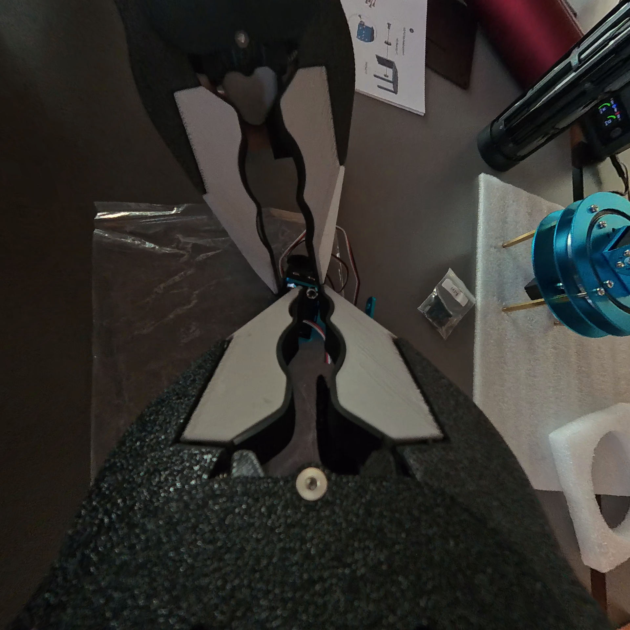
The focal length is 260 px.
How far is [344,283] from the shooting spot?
22.7 cm

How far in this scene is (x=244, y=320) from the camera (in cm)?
19.7

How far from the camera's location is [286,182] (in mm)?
227

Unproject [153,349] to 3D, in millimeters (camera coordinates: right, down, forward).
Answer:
(-108, 23, 176)

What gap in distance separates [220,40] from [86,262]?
0.495ft

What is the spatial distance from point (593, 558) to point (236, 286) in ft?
1.276

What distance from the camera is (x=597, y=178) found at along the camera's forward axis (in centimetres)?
36.6

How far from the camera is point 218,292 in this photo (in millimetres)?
195

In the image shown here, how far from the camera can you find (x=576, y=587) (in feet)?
0.139

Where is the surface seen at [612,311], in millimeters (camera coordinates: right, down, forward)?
(225, -3, 200)

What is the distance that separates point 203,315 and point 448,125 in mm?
331

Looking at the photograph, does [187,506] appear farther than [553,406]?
No

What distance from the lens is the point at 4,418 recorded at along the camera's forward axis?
149 mm

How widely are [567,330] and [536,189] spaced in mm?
174

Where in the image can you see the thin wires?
(343,263)

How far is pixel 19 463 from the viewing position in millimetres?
148

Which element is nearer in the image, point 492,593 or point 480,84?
point 492,593

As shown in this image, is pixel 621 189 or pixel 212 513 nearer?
pixel 212 513
